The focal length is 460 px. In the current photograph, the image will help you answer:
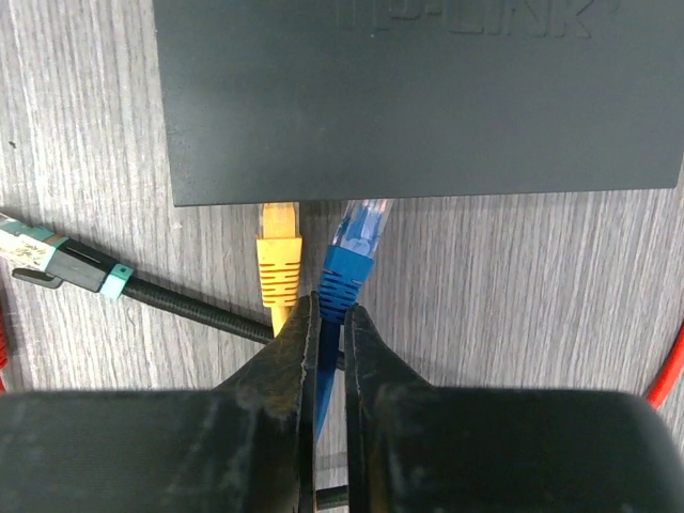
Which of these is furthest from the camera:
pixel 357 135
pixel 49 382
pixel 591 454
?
pixel 49 382

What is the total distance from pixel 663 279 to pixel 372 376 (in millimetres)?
169

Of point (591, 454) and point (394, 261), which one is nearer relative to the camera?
point (591, 454)

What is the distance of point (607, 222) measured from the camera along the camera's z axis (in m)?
0.179

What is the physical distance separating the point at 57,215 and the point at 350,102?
0.307 ft

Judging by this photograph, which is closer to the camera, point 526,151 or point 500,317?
point 526,151

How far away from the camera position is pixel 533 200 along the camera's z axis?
0.170 m

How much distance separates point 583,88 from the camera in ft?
0.443

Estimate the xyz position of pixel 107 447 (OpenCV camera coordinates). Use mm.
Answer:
(-16, 13, 32)

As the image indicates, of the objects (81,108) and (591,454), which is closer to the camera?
(591,454)

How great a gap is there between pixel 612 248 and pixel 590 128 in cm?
6.5

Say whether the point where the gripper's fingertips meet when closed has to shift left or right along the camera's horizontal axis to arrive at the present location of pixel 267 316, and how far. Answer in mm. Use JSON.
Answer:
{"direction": "left", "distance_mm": 23}

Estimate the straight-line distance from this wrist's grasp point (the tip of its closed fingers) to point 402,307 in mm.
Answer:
32

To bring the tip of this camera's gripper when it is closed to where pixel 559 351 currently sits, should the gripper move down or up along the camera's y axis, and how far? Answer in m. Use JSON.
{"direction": "down", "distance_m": 0.022}

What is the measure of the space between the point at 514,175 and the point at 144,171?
11.2cm

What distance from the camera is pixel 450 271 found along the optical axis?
0.170 metres

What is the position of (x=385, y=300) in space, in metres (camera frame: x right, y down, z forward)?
(0.016, 0.016, 0.168)

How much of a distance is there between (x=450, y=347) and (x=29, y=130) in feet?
0.514

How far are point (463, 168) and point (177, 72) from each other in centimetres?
8.0

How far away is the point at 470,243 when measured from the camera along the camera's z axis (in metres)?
0.169

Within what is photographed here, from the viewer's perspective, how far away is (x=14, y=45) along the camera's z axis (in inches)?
4.93

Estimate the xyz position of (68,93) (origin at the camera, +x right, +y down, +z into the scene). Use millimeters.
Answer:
(-78, -46, 131)

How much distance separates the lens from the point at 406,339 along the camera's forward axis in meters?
0.174

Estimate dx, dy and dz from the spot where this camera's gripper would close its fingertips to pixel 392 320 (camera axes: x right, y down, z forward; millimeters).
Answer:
(21, 6, 21)

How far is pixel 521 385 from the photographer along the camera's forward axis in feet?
0.625

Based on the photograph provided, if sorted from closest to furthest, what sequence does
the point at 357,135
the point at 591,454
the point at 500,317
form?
the point at 591,454
the point at 357,135
the point at 500,317

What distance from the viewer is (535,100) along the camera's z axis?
13.3 centimetres
